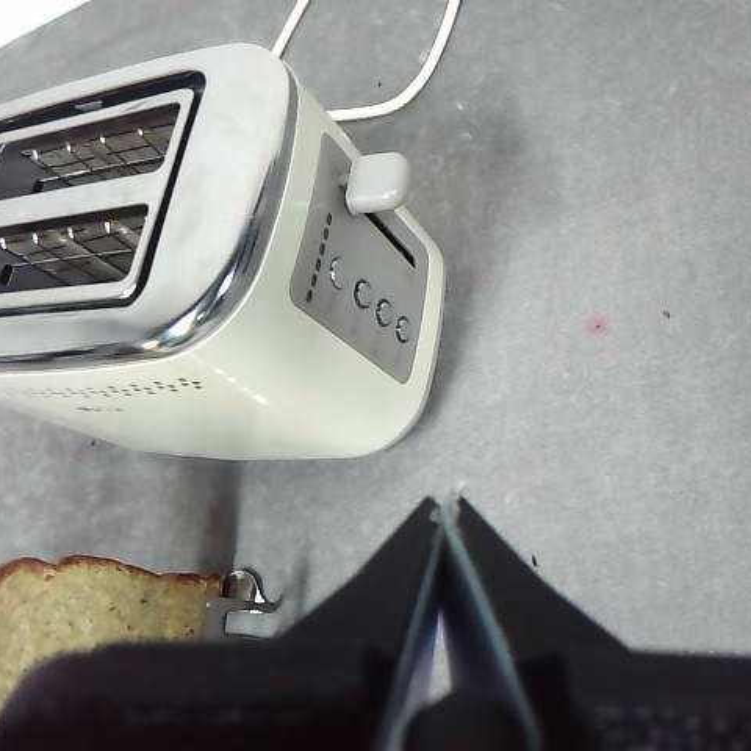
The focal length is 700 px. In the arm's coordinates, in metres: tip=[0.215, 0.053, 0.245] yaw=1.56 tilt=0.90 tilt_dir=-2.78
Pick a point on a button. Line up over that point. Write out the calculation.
Button: pixel (362, 290)
Going straight down, the gripper lands at: (658, 632)
Gap right in the image ≈ -0.101 m
Gap up in the image ≈ 0.141 m
Image right, in the arm's axes = (cos(yaw), sin(yaw)) = (cos(1.56), sin(1.56)) = (0.011, 1.000)
Image up, in the arm's axes = (-sin(yaw), cos(yaw)) = (-1.000, 0.011)
Move = gap right · image right + gap up · image up = -0.101 · (0.011, 1.000) + 0.141 · (-1.000, 0.011) = (-0.142, -0.099) m
Goal = tip + move = (0.215, 0.053) + (-0.142, -0.099) = (0.073, -0.046) m
Length of the move = √((-0.142)² + (-0.099)²) = 0.173 m
Already lined up (within 0.02 m)? 0.173 ≥ 0.02, so no
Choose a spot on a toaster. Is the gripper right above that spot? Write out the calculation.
Toaster: pixel (188, 274)
Going straight down, the gripper lands at: (658, 632)
Gap right in the image ≈ -0.129 m
Gap up in the image ≈ 0.112 m
Image right, in the arm's axes = (cos(yaw), sin(yaw)) = (cos(1.56), sin(1.56)) = (0.011, 1.000)
Image up, in the arm's axes = (-sin(yaw), cos(yaw)) = (-1.000, 0.011)
Move = gap right · image right + gap up · image up = -0.129 · (0.011, 1.000) + 0.112 · (-1.000, 0.011) = (-0.113, -0.128) m
Goal = tip + move = (0.215, 0.053) + (-0.113, -0.128) = (0.102, -0.075) m
Length of the move = √((-0.113)² + (-0.128)²) = 0.171 m
Lined up (within 0.02 m)? 0.171 ≥ 0.02, so no
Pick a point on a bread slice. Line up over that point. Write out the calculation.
Bread slice: pixel (32, 610)
Going straight down, the gripper lands at: (658, 632)
Gap right in the image ≈ -0.253 m
Gap up in the image ≈ 0.004 m
Image right, in the arm's axes = (cos(yaw), sin(yaw)) = (cos(1.56), sin(1.56)) = (0.011, 1.000)
Image up, in the arm's axes = (-sin(yaw), cos(yaw)) = (-1.000, 0.011)
Move = gap right · image right + gap up · image up = -0.253 · (0.011, 1.000) + 0.004 · (-1.000, 0.011) = (-0.007, -0.253) m
Goal = tip + move = (0.215, 0.053) + (-0.007, -0.253) = (0.208, -0.200) m
Length of the move = √((-0.007)² + (-0.253)²) = 0.253 m
Already lined up (within 0.02 m)? 0.253 ≥ 0.02, so no
